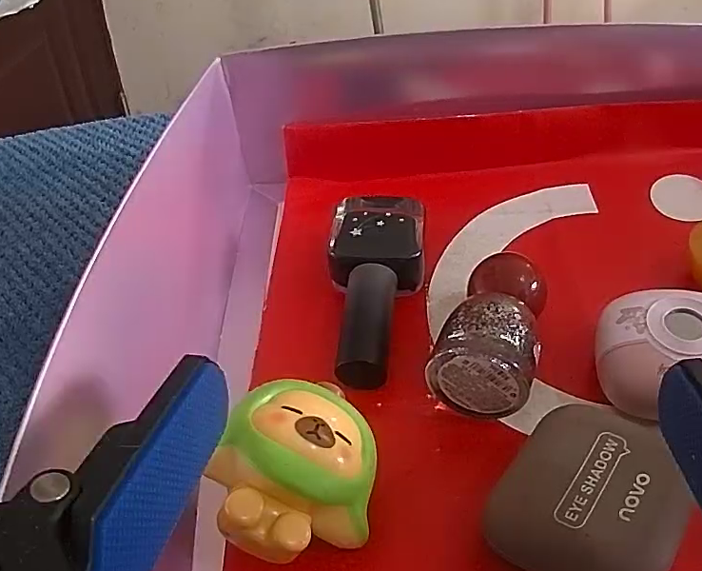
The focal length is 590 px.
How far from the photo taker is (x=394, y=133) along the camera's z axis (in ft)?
0.830

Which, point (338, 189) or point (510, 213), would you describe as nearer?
point (510, 213)

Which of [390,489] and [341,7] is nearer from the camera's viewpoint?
[390,489]

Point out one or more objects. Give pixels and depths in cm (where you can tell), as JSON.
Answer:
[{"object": "pink compact", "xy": [673, 348]}, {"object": "black bottle", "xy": [374, 282], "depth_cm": 19.8}, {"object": "glitter bottle", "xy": [488, 344], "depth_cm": 16.0}, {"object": "pink box", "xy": [131, 253], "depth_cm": 15.6}, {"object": "grey eyeshadow case", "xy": [588, 515], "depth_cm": 12.3}, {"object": "capybara toy", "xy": [293, 467], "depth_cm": 12.9}]

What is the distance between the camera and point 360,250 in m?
0.206

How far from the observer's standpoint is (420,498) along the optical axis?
0.509 feet

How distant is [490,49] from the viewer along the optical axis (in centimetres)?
23.0

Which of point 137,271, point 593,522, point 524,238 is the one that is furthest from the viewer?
point 524,238

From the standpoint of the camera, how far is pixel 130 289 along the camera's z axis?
15.3 cm

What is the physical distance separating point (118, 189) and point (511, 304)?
8.65 inches

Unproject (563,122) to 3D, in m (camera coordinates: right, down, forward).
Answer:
(0.096, -0.073, 0.245)

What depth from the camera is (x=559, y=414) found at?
148 millimetres

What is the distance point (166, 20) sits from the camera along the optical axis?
4.178ft

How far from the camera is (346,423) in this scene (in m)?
0.145

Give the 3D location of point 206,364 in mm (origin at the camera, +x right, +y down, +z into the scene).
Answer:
(-28, 16, 112)

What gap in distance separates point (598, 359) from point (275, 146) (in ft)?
0.558

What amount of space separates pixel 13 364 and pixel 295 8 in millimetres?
1232

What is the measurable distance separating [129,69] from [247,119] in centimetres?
131.3
